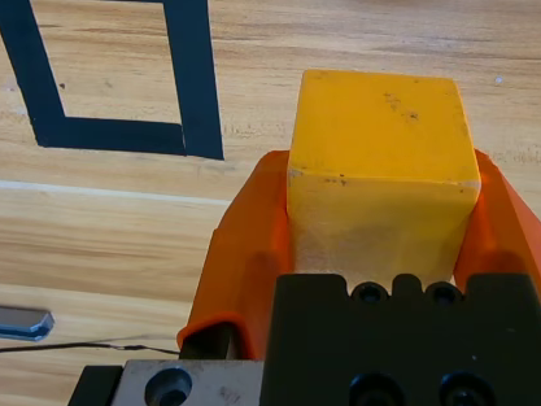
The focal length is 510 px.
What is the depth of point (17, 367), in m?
0.40
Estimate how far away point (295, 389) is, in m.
0.07
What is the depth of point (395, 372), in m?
0.07
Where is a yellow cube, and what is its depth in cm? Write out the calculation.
Position in the image: (384, 182)
Edges: (288, 175), (479, 186)
Size in pixels = √((479 − 288)² + (186 − 175)²) = 191 px
True size ≈ 4.2 cm
Distance = focal length × true size ÷ size in pixels = 510 × 4.2 ÷ 191 = 11.2 cm
